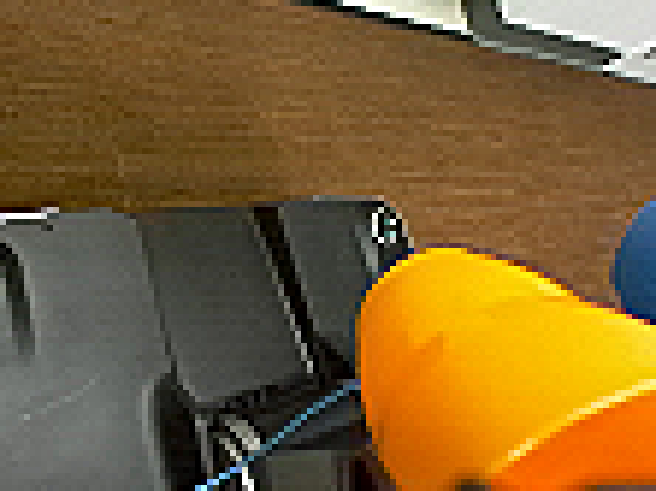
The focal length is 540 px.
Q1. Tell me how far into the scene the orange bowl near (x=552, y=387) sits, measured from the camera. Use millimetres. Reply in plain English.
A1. From the viewpoint of this photo, the orange bowl near (x=552, y=387) is 126 mm away.

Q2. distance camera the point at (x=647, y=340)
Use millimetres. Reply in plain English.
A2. The depth of the point at (x=647, y=340) is 143 mm.

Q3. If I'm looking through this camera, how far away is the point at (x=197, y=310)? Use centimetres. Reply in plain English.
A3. From the viewpoint of this photo, the point at (x=197, y=310) is 61.8 cm away.

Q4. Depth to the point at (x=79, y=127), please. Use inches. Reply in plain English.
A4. The depth of the point at (x=79, y=127) is 31.1 in.

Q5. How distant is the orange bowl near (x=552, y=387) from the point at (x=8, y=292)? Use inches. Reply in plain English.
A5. Between the point at (x=8, y=292) and the orange bowl near (x=552, y=387), the distance is 19.4 in.

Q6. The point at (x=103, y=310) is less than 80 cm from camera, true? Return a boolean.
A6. true

